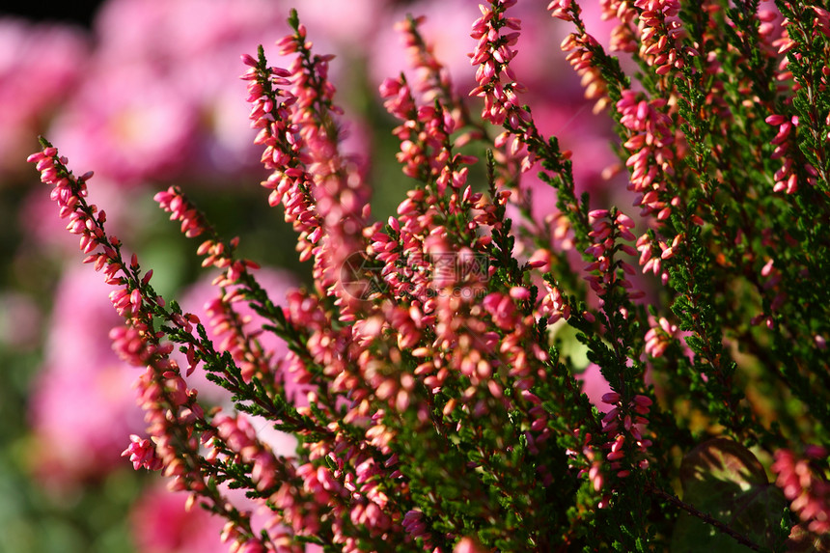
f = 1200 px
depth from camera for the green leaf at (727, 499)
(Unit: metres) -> 0.308
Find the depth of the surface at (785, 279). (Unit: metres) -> 0.330
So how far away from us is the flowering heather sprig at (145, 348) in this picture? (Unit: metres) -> 0.303
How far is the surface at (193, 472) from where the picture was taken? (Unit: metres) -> 0.303
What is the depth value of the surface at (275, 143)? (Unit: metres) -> 0.307
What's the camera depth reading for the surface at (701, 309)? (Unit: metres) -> 0.313
